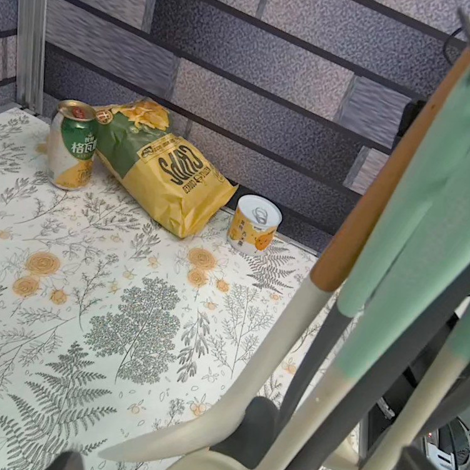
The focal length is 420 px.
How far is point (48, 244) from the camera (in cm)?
56.1
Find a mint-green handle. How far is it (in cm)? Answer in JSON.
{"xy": [399, 218], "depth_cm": 15.0}
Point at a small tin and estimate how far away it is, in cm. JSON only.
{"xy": [74, 124], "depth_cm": 59.8}
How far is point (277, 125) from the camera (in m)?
0.747
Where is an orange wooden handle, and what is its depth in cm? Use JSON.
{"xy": [332, 265], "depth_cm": 18.5}
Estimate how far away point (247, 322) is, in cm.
57.6
